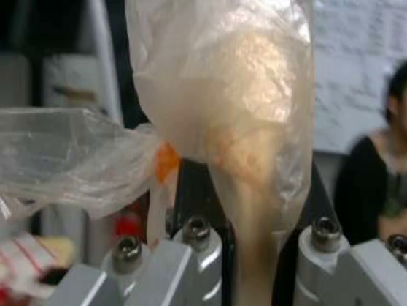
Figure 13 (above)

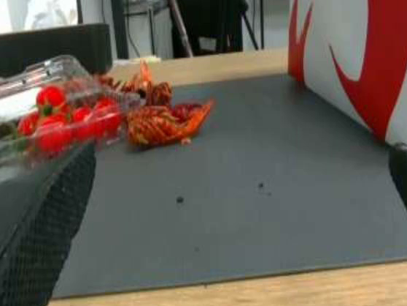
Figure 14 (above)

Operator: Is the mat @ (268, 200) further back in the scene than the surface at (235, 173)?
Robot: No.
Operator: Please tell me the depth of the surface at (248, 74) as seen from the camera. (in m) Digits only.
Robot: 0.58
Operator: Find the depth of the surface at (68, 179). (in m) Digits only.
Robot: 0.10
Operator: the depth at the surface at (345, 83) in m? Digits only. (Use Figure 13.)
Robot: 2.21
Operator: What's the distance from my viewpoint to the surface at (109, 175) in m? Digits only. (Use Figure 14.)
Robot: 0.31
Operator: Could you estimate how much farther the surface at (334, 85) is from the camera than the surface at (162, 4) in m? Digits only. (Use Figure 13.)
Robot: 2.10
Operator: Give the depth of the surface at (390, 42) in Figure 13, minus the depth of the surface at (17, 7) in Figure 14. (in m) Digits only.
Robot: 1.32
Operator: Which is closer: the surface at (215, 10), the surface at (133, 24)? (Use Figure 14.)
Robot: surface at (133, 24)
